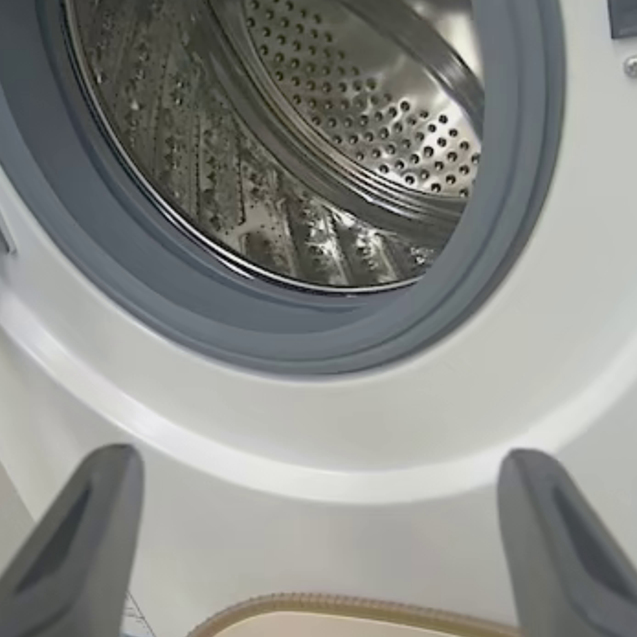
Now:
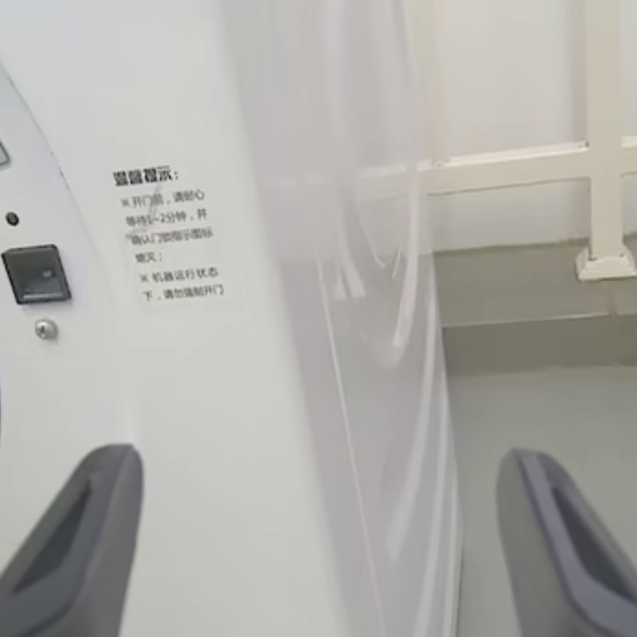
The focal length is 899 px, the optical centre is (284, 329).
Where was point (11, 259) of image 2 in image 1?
out of view
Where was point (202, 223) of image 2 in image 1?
out of view
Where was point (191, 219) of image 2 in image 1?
out of view
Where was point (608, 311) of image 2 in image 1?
out of view
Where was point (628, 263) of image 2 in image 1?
out of view
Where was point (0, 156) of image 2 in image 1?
out of view
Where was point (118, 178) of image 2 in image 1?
out of view
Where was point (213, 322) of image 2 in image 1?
out of view
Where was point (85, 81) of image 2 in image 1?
out of view
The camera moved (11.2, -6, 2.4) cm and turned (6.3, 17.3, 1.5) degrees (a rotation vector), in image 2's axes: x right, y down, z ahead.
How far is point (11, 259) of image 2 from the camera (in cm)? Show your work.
Same point in image 1: out of view, so can't triangulate
Estimated depth: about 32.4 cm
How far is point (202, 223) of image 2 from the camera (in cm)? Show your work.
Same point in image 1: out of view, so can't triangulate
Estimated depth: about 28.4 cm
